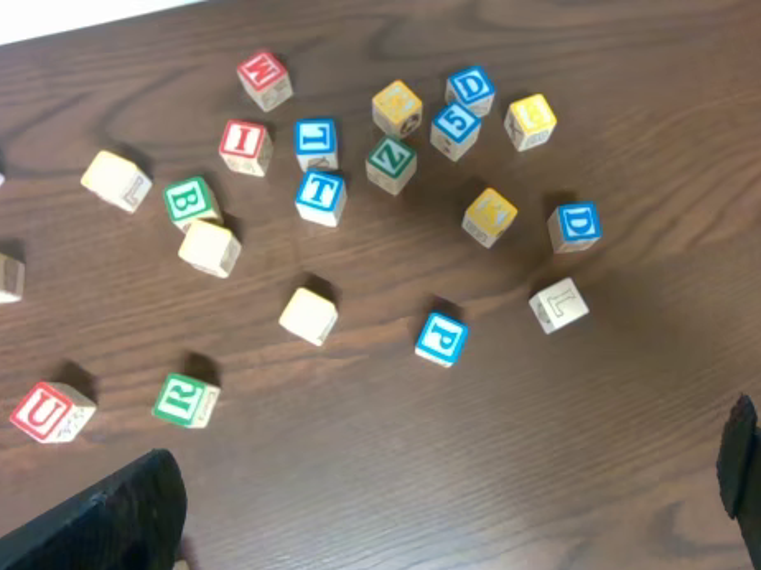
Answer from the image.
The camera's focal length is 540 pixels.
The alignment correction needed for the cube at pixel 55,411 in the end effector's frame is 261 millimeters to the left and 147 millimeters down.
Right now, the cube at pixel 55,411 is 369 millimeters from the gripper tips.
